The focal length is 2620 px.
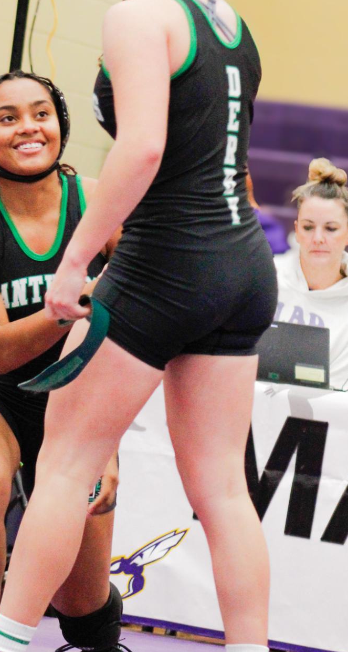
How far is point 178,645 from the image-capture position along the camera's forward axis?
7.24 m

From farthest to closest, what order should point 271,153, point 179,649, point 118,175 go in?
point 271,153
point 179,649
point 118,175

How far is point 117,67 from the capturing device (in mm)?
4130

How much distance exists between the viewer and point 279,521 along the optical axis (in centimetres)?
739

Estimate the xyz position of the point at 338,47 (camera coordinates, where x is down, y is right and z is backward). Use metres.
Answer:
(-2.08, 1.23, -19.65)

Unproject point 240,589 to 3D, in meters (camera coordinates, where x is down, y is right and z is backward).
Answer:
(0.43, 0.11, -4.32)

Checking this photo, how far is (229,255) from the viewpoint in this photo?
429 cm

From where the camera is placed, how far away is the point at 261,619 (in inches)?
172

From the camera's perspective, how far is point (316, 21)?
771 inches

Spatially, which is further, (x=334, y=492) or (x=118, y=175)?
(x=334, y=492)

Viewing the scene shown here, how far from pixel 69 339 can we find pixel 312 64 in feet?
51.7

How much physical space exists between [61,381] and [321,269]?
172 inches

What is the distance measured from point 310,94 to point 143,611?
13000mm

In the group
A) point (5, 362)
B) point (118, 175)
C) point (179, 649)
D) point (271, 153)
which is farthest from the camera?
point (271, 153)

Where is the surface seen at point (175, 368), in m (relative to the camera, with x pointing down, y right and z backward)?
(0.07, 0.00, -4.44)

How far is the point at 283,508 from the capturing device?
24.3 feet

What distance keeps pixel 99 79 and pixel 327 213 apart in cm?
407

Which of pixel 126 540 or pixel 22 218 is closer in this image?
pixel 22 218

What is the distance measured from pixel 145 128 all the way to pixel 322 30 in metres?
15.8

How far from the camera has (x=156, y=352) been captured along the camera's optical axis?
4.27 metres

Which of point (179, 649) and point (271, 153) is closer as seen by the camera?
point (179, 649)

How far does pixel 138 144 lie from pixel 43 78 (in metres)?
1.30

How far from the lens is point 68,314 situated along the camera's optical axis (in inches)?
161
